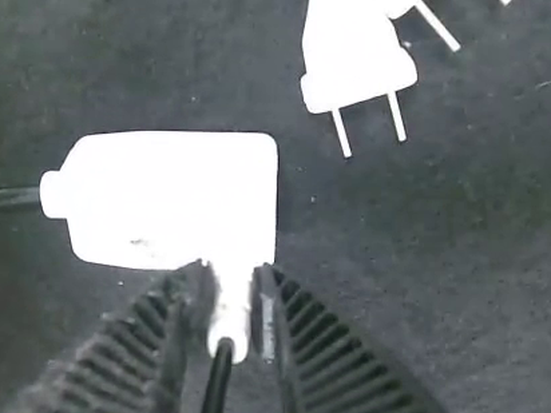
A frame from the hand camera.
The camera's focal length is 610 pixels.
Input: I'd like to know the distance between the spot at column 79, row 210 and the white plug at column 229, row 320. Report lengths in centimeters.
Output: Approximately 4.6 centimetres.
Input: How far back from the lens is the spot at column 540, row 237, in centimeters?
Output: Approximately 15.7 centimetres.
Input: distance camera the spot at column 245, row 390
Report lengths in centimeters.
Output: Approximately 19.0 centimetres.
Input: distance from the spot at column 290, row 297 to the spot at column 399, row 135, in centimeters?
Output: Approximately 4.7 centimetres.
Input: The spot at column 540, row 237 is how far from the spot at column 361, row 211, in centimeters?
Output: Approximately 4.6 centimetres.
